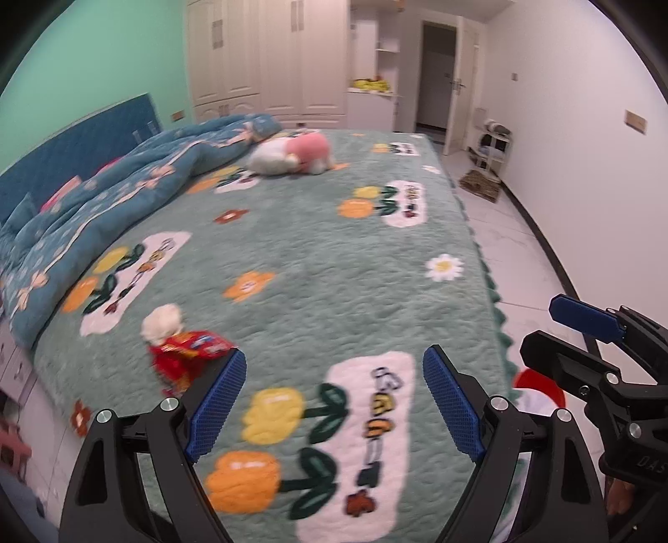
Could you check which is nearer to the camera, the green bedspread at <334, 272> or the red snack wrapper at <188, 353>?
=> Going with the red snack wrapper.
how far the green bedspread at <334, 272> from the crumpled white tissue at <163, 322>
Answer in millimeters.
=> roughly 283mm
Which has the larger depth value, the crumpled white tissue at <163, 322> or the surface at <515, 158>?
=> I'd go with the surface at <515, 158>.
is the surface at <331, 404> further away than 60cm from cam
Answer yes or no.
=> No.
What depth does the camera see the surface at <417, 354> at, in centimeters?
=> 30.3cm from the camera.
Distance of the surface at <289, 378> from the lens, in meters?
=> 0.292m, roughly.
